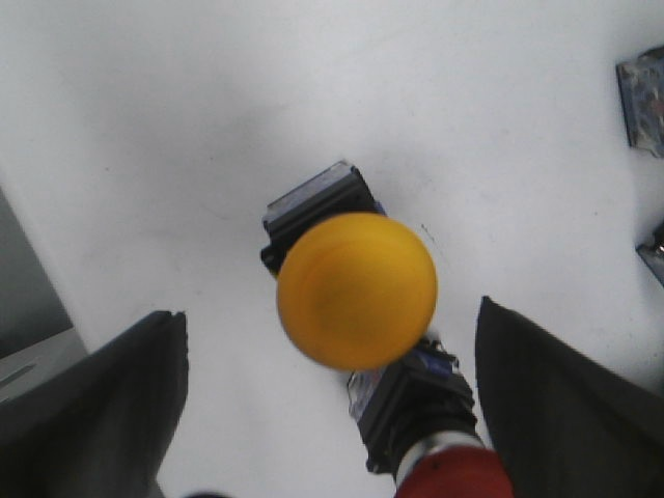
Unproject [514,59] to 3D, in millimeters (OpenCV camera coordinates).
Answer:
(65, -60, 185)

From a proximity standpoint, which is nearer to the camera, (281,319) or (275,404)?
(281,319)

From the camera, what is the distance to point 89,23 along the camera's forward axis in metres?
0.163

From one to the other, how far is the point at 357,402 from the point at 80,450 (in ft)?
0.442

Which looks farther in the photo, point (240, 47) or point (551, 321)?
point (551, 321)

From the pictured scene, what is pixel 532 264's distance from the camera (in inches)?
8.18

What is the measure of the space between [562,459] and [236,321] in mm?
135

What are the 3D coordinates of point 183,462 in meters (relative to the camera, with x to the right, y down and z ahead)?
(-0.060, 0.095, 0.207)

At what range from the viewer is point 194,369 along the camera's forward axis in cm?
19.8

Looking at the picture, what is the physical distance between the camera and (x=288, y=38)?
0.564ft

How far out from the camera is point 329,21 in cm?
17.2

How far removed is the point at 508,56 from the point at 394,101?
0.044m

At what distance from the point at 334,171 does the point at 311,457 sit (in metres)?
0.123

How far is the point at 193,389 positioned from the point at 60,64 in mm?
125

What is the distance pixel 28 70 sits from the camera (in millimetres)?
164

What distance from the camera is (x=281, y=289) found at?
0.118 m

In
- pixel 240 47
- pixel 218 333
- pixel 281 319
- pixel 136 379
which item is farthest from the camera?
pixel 218 333

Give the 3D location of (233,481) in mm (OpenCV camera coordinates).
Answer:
(-41, 106, 213)

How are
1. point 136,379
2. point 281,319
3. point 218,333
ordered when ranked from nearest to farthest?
point 136,379 < point 281,319 < point 218,333

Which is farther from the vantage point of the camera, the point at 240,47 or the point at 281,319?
the point at 240,47

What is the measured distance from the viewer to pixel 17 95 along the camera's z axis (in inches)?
6.49

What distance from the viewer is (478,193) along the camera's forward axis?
7.73 inches

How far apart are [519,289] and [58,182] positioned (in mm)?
178
